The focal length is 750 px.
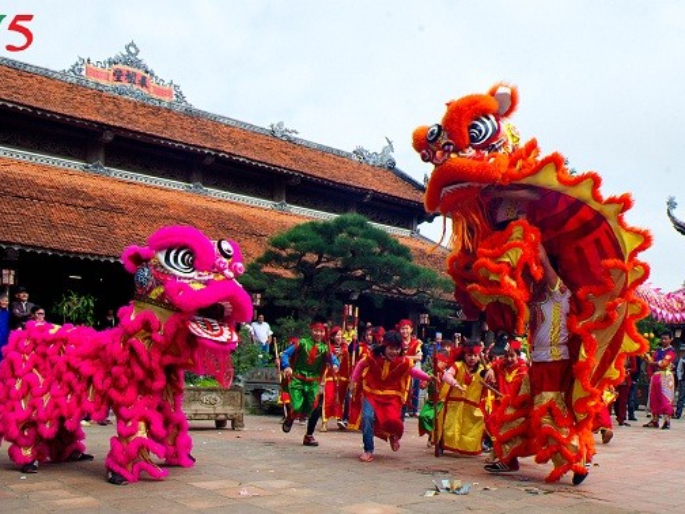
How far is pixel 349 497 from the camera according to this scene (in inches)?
219

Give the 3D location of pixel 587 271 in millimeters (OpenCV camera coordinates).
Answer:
(2170, 126, 6754)

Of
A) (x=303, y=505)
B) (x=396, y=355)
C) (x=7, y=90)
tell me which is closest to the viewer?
(x=303, y=505)

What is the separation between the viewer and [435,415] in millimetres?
8350

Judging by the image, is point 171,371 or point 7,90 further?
point 7,90

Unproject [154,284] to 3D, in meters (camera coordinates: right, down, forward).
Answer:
(-1.55, 0.23, 6.16)

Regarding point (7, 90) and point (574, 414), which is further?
point (7, 90)

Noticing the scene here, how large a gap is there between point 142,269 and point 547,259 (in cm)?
356

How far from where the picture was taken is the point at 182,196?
18.0 metres

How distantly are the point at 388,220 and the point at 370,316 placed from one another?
13.1 ft

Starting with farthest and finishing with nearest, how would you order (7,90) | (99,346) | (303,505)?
(7,90), (99,346), (303,505)

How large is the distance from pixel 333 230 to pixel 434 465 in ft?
27.9

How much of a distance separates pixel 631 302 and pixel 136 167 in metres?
14.0

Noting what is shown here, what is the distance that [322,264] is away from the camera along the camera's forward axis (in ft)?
52.3

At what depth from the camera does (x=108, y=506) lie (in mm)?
4983

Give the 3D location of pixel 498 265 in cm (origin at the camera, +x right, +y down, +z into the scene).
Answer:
(124, 7, 607)

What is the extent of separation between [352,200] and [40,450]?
52.8 feet

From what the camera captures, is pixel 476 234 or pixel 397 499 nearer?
pixel 397 499

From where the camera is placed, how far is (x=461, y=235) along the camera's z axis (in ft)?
22.2

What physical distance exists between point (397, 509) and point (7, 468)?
331cm

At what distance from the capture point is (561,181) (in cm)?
631

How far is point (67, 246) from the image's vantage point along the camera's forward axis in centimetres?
1337

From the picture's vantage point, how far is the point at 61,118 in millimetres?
16000
